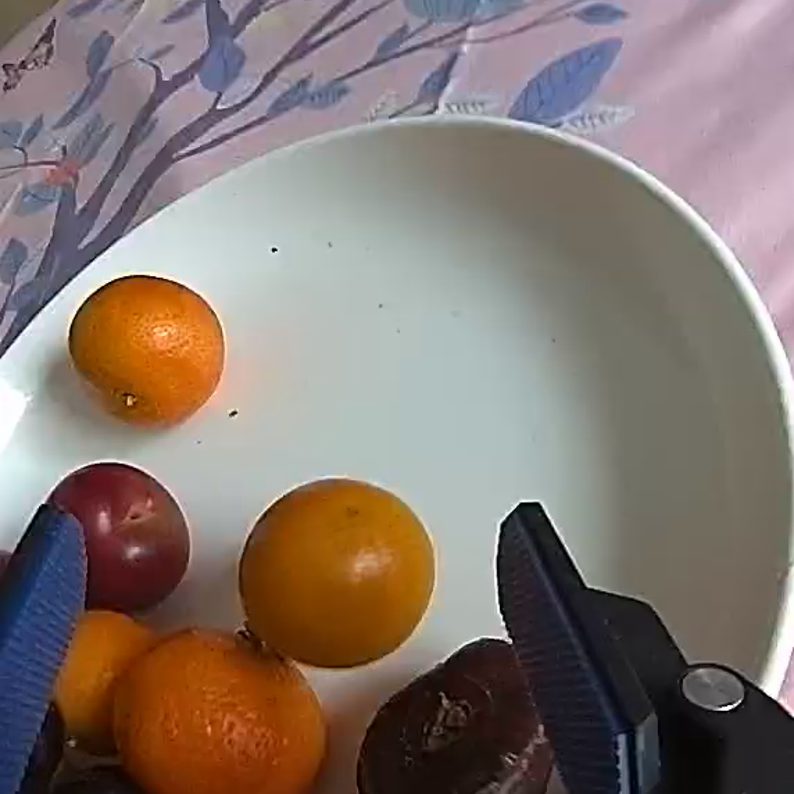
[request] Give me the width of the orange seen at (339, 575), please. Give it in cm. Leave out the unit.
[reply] 3.7
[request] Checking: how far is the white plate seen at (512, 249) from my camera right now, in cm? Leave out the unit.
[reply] 23.0
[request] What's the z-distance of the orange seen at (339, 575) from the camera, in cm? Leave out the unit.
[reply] 14.6
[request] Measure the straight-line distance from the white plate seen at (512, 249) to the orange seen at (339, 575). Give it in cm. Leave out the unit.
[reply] 11.7
